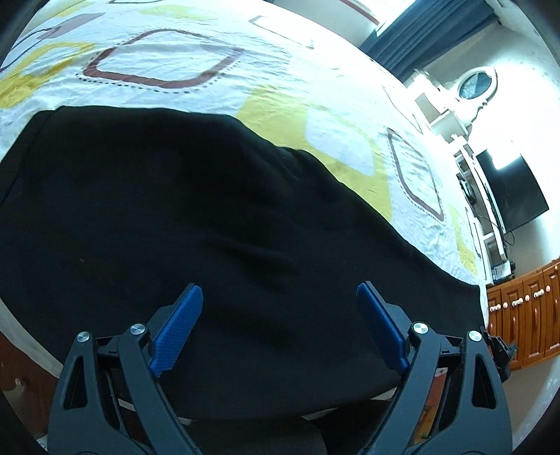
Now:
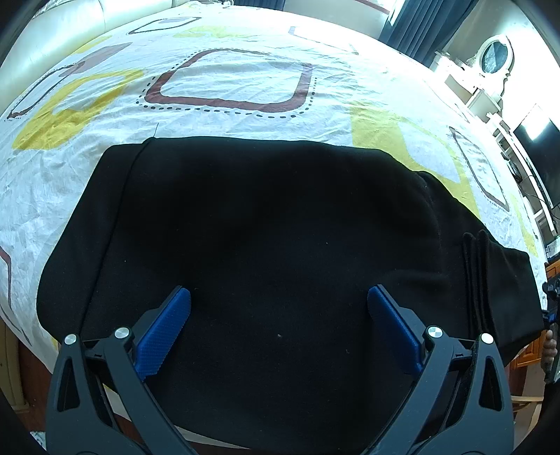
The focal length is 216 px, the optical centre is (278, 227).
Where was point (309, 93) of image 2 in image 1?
[218, 73]
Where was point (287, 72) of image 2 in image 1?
[212, 54]
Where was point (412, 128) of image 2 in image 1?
[328, 116]
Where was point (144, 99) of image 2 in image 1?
[82, 71]
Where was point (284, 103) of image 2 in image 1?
[186, 81]
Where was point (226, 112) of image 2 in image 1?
[132, 87]
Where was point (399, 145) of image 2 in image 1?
[296, 127]
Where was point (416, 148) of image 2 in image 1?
[319, 133]
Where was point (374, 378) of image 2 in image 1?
hidden
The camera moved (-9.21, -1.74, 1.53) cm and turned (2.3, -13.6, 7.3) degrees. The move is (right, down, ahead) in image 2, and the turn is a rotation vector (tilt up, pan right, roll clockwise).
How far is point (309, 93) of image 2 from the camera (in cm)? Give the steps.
Match in image 1: (218, 73)
Lens distortion: too large to triangulate
Estimated depth: about 24.9 cm
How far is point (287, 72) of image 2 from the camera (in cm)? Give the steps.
Match in image 1: (212, 54)
Lens distortion: too large to triangulate
Estimated depth: about 27.5 cm
